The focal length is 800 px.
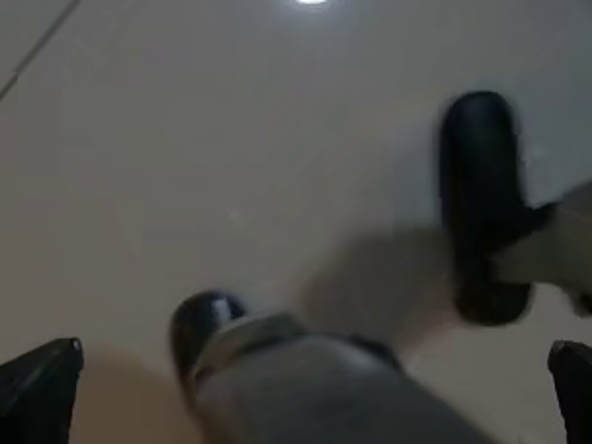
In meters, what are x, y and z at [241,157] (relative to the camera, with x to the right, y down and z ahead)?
(-0.041, -0.047, 0.597)

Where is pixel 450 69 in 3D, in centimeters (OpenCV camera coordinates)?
(11.6, -11.4, 61.4)

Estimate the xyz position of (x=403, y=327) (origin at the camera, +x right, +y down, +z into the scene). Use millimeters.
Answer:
(87, 86, 645)

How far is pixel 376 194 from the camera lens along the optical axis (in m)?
0.613

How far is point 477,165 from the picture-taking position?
0.625m

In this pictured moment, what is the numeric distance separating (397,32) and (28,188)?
0.961 ft

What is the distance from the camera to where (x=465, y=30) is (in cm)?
61.3

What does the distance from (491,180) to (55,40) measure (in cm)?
34.1

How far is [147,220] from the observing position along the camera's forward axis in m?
0.589

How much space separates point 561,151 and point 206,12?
0.302m

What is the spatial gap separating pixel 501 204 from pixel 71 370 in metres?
0.552

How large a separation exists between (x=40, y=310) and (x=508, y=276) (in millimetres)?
352

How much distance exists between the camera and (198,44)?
0.583 metres

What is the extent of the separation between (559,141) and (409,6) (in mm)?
166

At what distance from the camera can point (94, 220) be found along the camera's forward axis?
582mm

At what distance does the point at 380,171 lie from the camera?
610mm

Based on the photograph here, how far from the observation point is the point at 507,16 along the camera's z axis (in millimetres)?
619

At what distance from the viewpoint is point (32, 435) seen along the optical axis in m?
0.089
